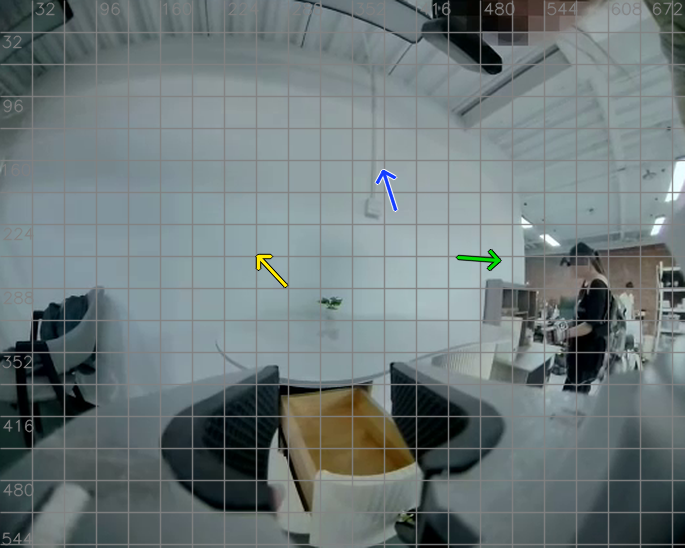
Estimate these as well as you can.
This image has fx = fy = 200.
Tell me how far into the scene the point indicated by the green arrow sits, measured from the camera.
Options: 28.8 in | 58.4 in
58.4 in
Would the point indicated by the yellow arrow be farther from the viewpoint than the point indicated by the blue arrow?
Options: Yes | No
No
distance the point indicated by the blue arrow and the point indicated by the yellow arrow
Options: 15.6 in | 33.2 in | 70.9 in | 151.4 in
33.2 in
